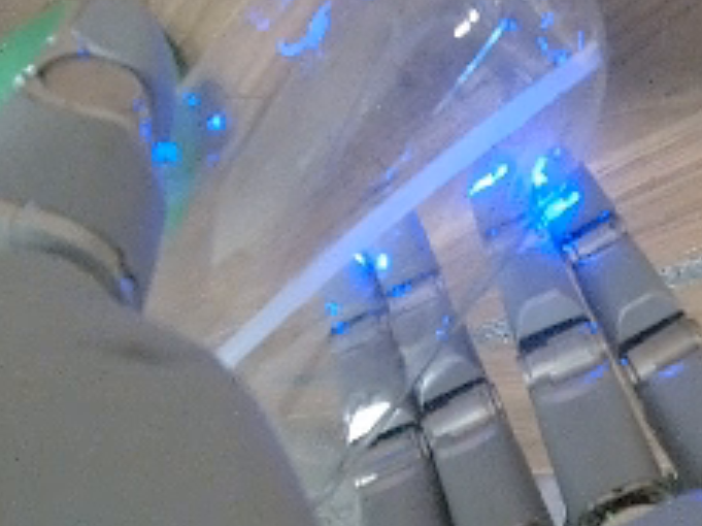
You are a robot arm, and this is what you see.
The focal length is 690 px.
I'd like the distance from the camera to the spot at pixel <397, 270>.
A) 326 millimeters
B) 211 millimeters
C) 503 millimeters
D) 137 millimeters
D
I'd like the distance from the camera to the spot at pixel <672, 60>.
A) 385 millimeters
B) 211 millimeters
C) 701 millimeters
B
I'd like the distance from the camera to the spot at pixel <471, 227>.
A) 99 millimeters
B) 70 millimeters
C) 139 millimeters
C
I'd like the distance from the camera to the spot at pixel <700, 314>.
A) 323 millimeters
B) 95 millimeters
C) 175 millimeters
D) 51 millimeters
A
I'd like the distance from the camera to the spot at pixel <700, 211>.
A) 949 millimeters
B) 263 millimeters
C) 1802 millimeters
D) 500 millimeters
B
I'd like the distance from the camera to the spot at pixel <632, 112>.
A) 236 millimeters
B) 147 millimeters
A
